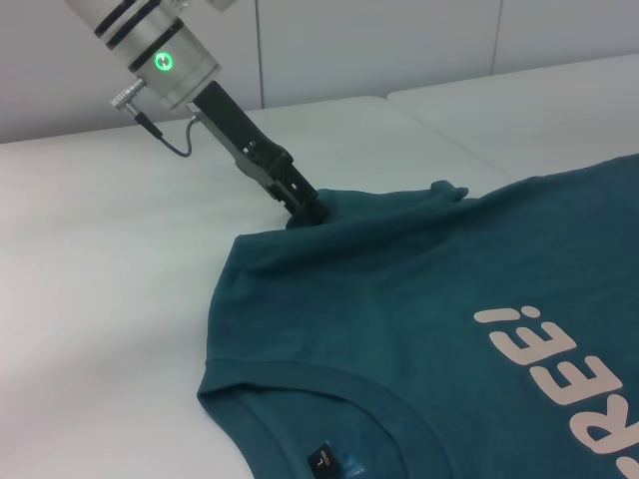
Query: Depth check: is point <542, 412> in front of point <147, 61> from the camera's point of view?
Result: yes
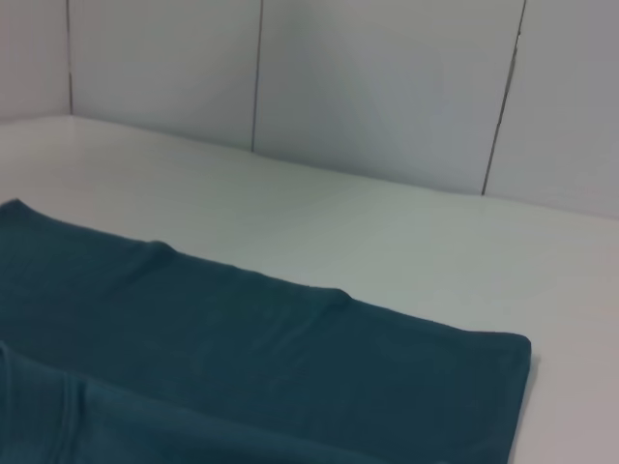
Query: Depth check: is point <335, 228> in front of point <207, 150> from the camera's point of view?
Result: yes
